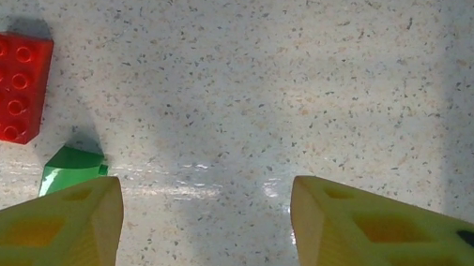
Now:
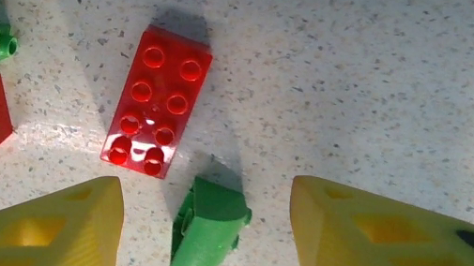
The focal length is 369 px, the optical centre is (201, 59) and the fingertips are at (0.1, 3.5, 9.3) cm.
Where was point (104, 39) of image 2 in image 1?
out of view
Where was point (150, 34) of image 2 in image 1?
out of view
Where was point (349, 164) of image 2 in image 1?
[183, 119]
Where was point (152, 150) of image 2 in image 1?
[10, 121]
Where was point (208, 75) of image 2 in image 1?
[55, 62]
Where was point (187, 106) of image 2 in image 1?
[31, 83]
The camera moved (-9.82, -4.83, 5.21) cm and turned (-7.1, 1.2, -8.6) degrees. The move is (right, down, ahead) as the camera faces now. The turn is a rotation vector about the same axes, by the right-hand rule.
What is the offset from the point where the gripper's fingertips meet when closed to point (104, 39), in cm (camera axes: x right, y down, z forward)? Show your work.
Match in image 1: out of view, so can't triangulate
Depth: about 17.2 cm
Right of the camera = (x - centre x) * depth / focal length = (104 - 201) * 17.2 / 369 = -4.5 cm
Down from the camera = (y - centre y) * depth / focal length = (39 - 59) * 17.2 / 369 = -0.9 cm
From the fingertips = (right, down, depth) - fingertips = (-4.5, -0.9, 17.2) - (0.1, 3.5, 9.3) = (-4.6, -4.4, 7.9) cm
Between the fingers? no
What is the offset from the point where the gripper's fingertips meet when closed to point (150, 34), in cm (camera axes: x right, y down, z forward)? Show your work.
Match in image 1: out of view, so can't triangulate
Depth: about 15.3 cm
Right of the camera = (x - centre x) * depth / focal length = (150 - 201) * 15.3 / 369 = -2.1 cm
Down from the camera = (y - centre y) * depth / focal length = (34 - 59) * 15.3 / 369 = -1.0 cm
From the fingertips = (right, down, depth) - fingertips = (-2.1, -1.0, 15.3) - (0.1, 3.5, 9.3) = (-2.2, -4.5, 6.0) cm
Between the fingers? no
